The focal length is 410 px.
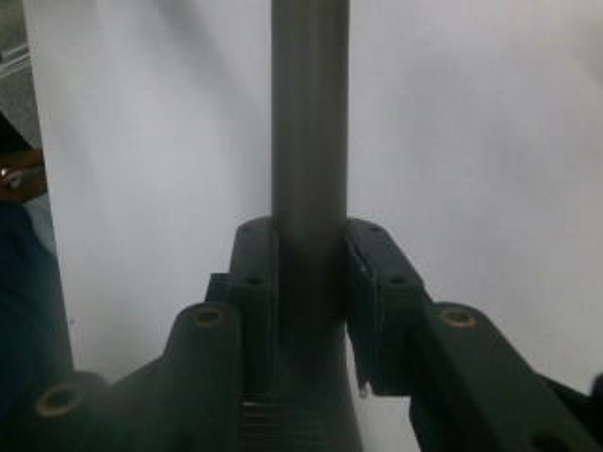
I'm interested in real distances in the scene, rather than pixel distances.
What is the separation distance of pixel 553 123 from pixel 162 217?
18.6 cm

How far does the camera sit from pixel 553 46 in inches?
8.08

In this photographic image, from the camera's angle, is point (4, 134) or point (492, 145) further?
point (4, 134)

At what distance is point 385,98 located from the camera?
0.675 ft

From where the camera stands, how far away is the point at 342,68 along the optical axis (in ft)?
0.26

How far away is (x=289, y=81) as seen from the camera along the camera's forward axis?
78 mm

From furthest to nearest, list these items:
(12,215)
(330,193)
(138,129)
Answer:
(12,215), (138,129), (330,193)

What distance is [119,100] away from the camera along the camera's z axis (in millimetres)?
223

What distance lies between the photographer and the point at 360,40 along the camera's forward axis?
0.22 metres

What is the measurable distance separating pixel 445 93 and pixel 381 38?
0.05 metres

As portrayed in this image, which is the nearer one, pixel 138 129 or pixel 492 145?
pixel 492 145

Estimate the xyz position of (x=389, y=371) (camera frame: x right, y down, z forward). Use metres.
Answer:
(0.016, 0.027, 0.076)

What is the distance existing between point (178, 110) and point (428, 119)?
12.9 centimetres

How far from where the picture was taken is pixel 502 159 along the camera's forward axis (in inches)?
7.47

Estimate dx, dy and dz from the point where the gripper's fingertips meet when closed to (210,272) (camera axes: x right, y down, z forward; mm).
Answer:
(-42, 15, 73)

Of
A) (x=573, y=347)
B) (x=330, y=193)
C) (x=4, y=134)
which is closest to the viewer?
(x=330, y=193)

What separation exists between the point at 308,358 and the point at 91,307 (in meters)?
0.14

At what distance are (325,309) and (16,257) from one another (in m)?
0.29

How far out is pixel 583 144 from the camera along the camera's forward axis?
18.8 cm

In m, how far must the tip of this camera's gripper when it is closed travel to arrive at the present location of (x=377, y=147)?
0.10

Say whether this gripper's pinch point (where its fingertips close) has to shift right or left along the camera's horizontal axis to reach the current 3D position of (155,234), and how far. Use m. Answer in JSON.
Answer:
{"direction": "left", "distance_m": 0.071}

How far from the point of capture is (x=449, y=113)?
199 mm

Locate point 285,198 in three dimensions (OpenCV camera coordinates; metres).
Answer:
(-0.003, -0.005, 0.082)

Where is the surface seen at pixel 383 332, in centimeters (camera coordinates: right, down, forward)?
(1.4, 1.9, 7.3)

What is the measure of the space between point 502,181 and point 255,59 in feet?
0.46

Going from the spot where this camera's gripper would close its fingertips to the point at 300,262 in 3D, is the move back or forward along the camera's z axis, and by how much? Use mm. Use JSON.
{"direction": "back", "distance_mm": 28}

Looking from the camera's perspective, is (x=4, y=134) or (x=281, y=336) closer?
(x=281, y=336)
